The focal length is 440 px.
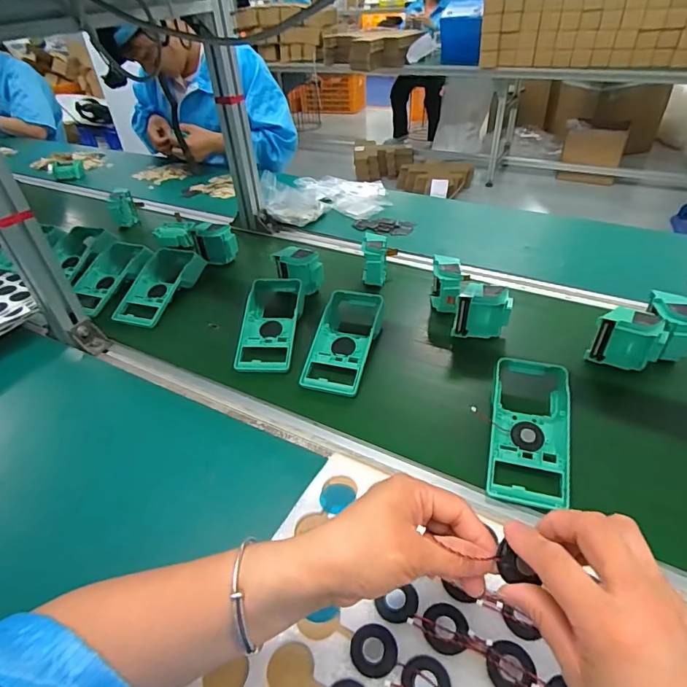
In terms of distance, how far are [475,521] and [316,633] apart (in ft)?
0.54

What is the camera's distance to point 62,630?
0.26 m

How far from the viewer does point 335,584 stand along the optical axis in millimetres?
245

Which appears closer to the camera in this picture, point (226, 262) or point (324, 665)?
point (324, 665)

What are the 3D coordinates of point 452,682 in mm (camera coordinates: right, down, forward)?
(76, 238, 312)

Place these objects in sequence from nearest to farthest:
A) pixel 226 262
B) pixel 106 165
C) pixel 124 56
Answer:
pixel 226 262
pixel 124 56
pixel 106 165

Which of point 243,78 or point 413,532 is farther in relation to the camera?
point 243,78

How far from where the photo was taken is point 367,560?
0.24 metres

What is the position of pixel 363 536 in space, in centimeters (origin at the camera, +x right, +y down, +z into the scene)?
(1.1, 10.8, 24.9)

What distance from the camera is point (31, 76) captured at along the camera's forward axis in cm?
214.2

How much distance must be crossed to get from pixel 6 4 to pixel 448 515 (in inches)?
30.79

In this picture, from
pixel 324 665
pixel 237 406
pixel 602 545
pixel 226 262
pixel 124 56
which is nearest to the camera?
pixel 602 545

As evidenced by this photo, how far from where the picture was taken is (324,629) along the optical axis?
1.132ft

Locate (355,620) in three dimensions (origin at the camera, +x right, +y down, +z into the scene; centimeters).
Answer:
(0.9, 21.6, 34.8)

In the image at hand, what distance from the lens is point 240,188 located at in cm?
97.3

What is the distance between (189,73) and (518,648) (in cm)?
156.2

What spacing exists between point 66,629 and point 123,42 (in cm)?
133.2

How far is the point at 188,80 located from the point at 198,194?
0.39 metres

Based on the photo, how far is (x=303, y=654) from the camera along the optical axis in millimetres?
333

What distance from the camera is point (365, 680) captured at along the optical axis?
31.6cm

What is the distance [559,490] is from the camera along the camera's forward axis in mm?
464

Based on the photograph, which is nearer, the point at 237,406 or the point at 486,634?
the point at 486,634

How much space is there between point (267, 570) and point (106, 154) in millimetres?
1858
